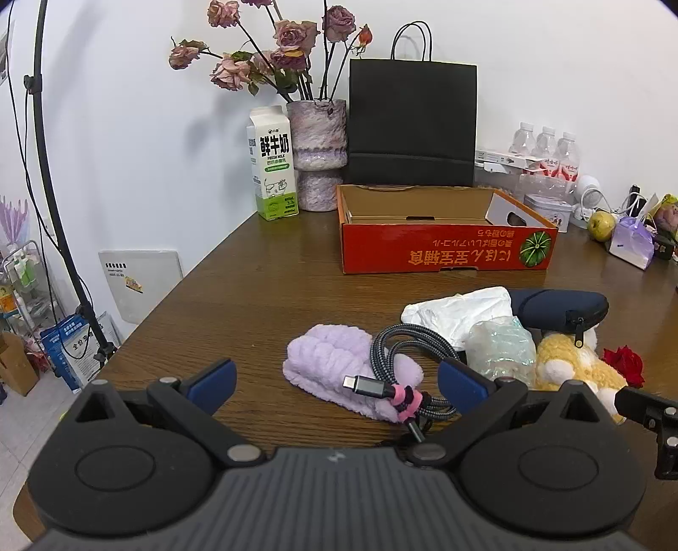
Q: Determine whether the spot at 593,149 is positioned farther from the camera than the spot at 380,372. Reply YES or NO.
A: YES
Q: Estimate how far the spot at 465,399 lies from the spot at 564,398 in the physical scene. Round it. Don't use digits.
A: four centimetres
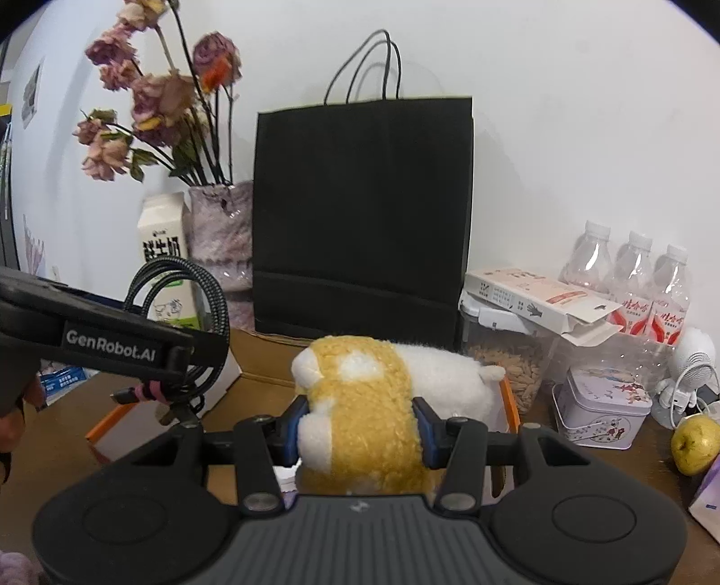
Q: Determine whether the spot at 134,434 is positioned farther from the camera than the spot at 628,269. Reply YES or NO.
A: NO
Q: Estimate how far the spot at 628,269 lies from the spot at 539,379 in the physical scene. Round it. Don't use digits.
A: eighteen centimetres
